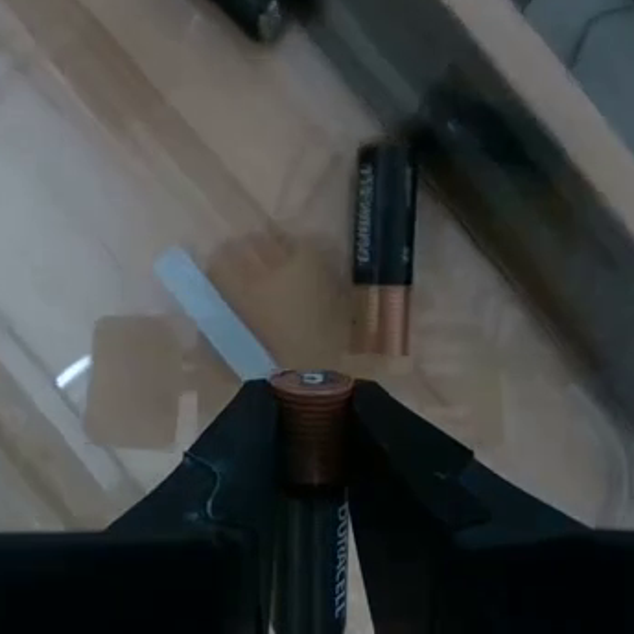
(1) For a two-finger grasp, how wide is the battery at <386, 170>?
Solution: About 13 millimeters.
